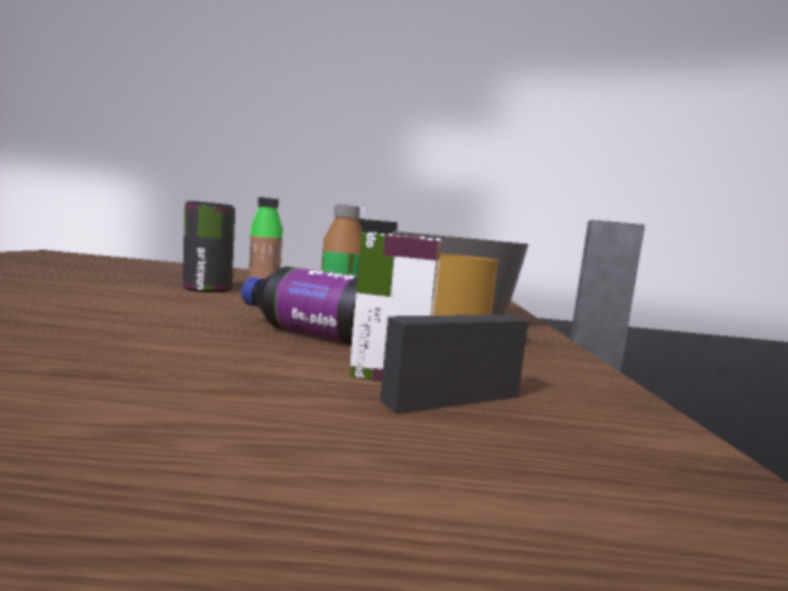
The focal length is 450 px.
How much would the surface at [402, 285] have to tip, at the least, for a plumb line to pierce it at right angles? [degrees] 90 degrees.
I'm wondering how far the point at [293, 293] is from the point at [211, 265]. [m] 0.26 m.
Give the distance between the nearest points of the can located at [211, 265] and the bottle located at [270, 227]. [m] 0.02 m.
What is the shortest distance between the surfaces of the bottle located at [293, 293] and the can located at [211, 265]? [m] 0.17 m.
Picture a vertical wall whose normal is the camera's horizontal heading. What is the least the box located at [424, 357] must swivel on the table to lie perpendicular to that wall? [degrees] 60 degrees.
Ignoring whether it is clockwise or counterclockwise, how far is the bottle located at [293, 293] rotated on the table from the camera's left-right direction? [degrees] 26 degrees.
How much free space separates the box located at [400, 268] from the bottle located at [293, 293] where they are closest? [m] 0.04 m.
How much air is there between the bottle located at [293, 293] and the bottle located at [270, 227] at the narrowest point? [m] 0.18 m.
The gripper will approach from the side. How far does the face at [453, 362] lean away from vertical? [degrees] 0 degrees.
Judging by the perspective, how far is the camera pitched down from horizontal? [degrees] 8 degrees.
